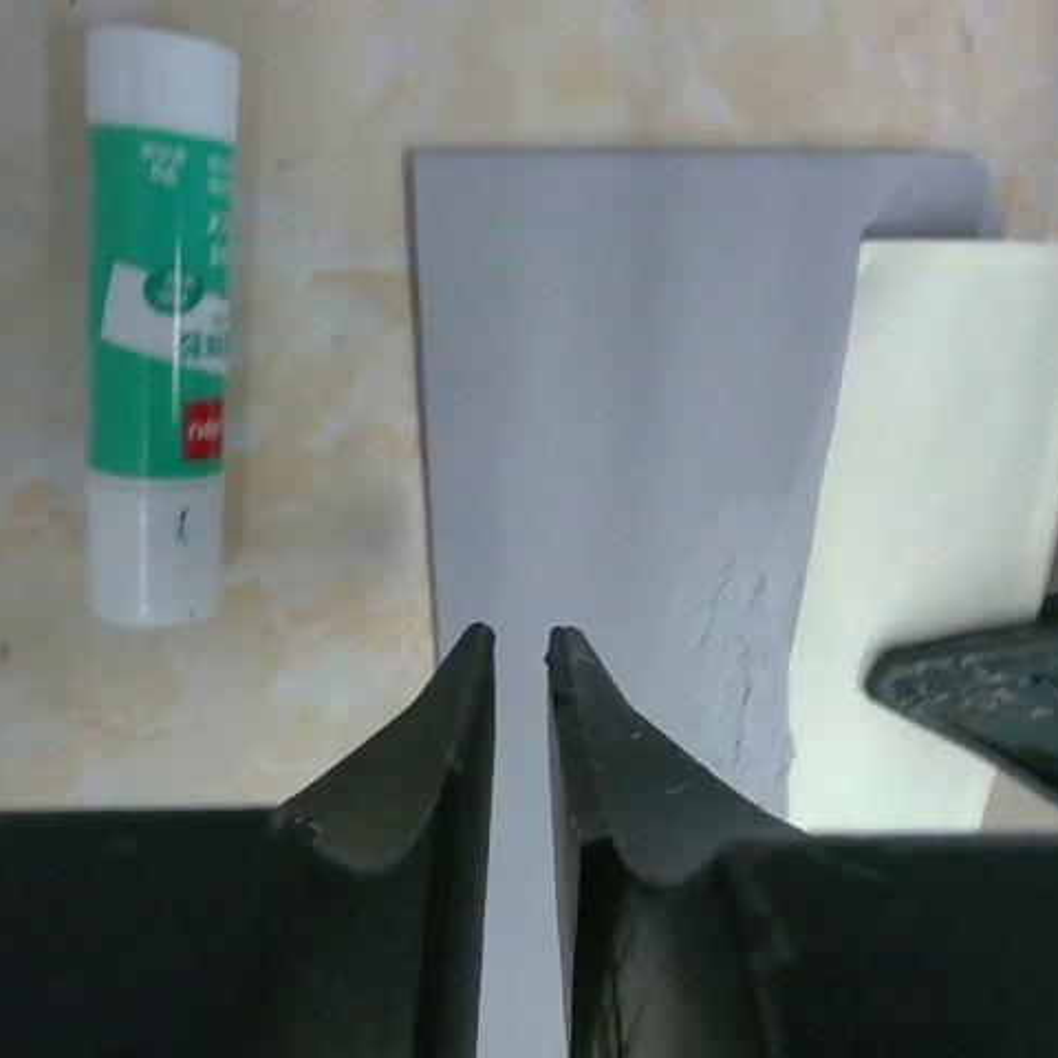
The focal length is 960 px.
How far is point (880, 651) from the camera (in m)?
0.228
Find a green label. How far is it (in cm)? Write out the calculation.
Pixel: (159, 170)
Endpoints: (157, 477), (162, 133)
Size in the image = sqrt((162 - 157)**2 + (477 - 133)**2) = 344 px
Physical size ~ 4.6 cm
Depth = focal length * physical size / size in the image = 960 * 4.6 / 344 = 12.8 cm
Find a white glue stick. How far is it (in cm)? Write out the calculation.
Pixel: (159, 76)
Endpoints: (91, 326), (228, 326)
Size in the image = 228 - 91 = 137 px
Physical size ~ 1.8 cm
Depth = focal length * physical size / size in the image = 960 * 1.8 / 137 = 12.6 cm
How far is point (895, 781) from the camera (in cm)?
24.6
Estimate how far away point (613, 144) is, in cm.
17.1
